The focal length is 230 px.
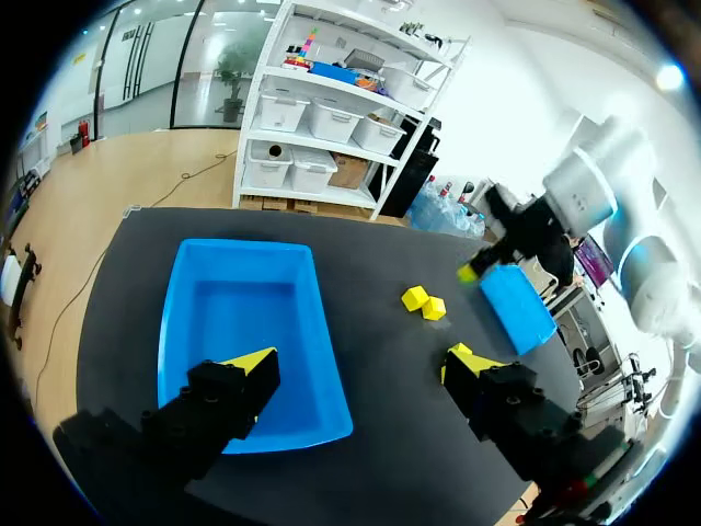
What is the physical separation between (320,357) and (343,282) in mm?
165

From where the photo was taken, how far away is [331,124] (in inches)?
47.28

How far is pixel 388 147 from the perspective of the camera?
4.716 feet

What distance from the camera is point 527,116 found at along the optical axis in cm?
189.5

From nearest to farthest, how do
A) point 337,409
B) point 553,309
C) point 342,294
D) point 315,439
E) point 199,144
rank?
point 315,439
point 337,409
point 342,294
point 199,144
point 553,309

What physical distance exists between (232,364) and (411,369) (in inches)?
11.34

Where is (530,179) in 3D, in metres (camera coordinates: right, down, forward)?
(2.612, -1.369, 2.657)

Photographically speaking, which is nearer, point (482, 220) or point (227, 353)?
point (227, 353)

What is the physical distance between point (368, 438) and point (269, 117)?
1.475 meters

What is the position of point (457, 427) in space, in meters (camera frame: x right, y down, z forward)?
(0.144, 0.241, 0.264)

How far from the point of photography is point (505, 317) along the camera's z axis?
463 mm

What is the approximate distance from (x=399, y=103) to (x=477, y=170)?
5.653 feet

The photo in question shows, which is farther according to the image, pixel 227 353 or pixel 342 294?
pixel 342 294

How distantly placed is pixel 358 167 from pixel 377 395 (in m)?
1.658

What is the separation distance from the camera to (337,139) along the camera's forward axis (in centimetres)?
130.6

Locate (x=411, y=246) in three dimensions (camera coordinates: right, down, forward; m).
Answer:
(0.116, -0.051, 0.527)

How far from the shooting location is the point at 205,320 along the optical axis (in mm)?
234

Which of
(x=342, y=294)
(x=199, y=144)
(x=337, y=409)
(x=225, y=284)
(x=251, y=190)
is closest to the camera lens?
(x=337, y=409)

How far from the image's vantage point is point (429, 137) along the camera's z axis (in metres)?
1.591

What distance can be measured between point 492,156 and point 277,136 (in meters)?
2.502

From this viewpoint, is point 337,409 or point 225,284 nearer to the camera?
point 337,409

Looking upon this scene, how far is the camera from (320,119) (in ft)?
3.801

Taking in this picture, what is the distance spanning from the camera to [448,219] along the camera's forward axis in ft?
5.571
